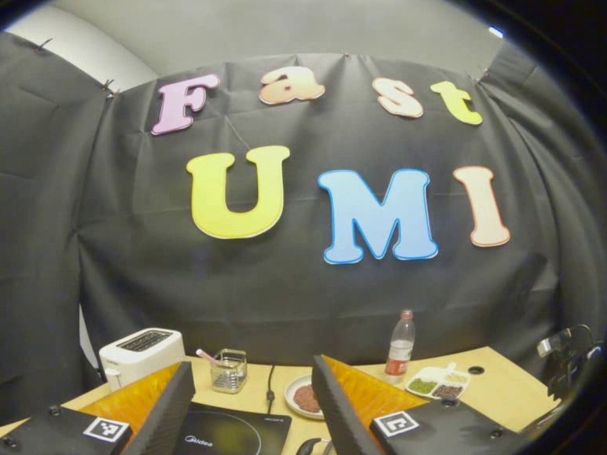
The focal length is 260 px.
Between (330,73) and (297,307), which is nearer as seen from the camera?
(297,307)

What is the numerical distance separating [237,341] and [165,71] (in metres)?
3.180

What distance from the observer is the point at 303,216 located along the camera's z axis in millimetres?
771

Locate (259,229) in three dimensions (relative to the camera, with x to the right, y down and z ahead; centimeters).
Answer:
(-13.4, 0.5, 76.6)

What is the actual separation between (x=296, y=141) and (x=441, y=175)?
0.532 meters

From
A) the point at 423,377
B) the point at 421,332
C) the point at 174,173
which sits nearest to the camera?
the point at 423,377

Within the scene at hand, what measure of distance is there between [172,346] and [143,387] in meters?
0.553

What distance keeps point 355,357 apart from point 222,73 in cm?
136.8

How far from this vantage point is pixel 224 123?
2.751ft

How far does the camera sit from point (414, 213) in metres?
0.762

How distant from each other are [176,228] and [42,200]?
1.869 ft

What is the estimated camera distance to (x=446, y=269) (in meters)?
0.713

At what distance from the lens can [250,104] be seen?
0.854 metres

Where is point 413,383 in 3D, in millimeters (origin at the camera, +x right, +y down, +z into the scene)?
(324, 437, 493)

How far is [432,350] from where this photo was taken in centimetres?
66.0

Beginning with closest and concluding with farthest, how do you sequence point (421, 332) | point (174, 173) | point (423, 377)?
point (423, 377) → point (421, 332) → point (174, 173)

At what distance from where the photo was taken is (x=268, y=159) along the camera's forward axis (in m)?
0.809

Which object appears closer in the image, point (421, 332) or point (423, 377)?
point (423, 377)

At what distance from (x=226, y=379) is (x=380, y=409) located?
24.43 inches

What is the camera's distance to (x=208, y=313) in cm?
71.7

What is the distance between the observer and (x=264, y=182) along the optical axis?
0.793 m

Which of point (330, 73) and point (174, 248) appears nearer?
point (174, 248)

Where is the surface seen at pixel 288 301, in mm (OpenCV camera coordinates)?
(-38, 252, 727)
